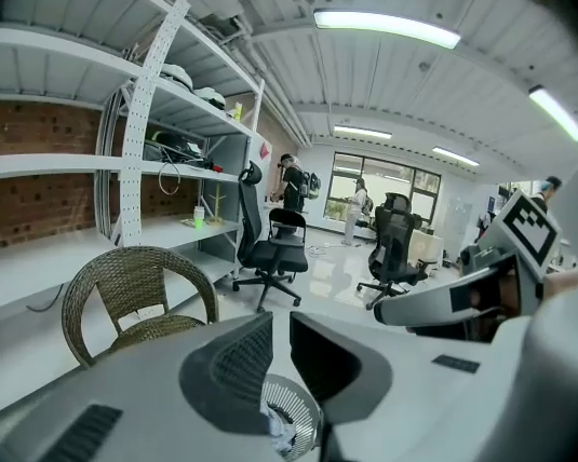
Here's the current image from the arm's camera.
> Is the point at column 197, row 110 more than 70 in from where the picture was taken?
No.
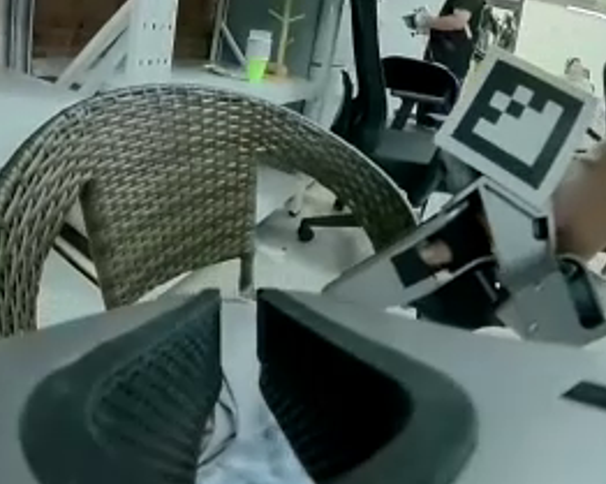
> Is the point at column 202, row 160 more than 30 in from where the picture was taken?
No.
